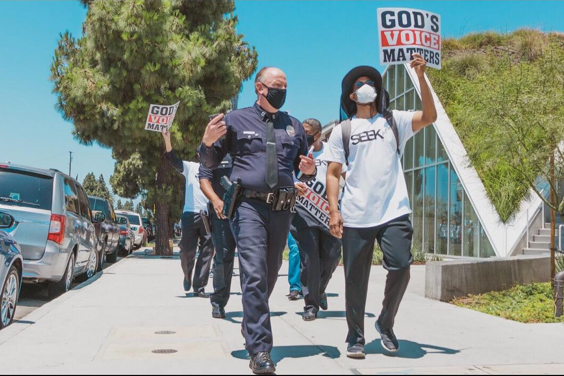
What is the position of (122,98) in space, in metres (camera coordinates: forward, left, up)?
(20.81, 5.16, 2.89)

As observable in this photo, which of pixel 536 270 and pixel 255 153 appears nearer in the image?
pixel 255 153

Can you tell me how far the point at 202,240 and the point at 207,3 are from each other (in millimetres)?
16106

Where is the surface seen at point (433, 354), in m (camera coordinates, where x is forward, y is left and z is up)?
(4.71, -1.11, -1.22)

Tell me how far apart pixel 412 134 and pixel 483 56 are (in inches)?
930

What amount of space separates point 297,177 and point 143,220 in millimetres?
38133

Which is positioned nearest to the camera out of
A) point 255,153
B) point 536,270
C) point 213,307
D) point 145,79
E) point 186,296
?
point 255,153

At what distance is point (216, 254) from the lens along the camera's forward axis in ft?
21.5

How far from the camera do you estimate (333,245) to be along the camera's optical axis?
6.85 m

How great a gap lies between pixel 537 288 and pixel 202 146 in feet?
22.7

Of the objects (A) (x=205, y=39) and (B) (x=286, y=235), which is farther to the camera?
(A) (x=205, y=39)

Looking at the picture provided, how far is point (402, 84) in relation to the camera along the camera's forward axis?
2339 centimetres

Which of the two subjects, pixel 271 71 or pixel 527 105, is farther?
pixel 527 105

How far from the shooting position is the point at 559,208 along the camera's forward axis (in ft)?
31.4

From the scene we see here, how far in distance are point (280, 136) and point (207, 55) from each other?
56.0 feet

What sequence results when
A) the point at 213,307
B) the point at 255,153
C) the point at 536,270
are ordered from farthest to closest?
the point at 536,270 > the point at 213,307 > the point at 255,153

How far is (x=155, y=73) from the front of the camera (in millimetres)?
20047

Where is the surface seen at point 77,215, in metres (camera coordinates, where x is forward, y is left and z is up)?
(9.95, 3.16, -0.43)

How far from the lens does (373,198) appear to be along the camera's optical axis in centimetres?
455

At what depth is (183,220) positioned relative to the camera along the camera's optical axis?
328 inches

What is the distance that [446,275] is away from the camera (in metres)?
8.67

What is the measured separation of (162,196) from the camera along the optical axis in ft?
69.5

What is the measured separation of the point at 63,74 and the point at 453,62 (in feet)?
49.3
